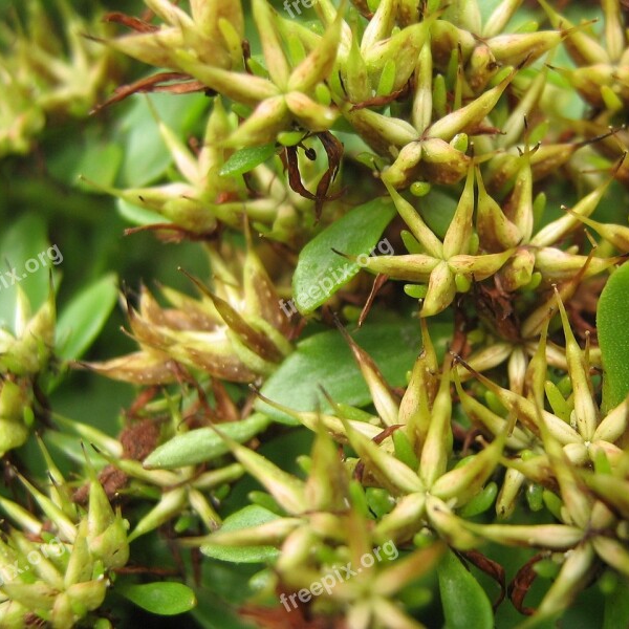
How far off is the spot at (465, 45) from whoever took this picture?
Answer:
About 7.7 cm
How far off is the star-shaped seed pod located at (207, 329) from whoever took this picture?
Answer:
About 8.4 cm
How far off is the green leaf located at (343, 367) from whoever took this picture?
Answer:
About 7.9 cm
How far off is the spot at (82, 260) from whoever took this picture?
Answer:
About 10.3 cm
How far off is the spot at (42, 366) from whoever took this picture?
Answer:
About 8.7 cm
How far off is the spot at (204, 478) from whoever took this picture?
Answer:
About 7.9 cm
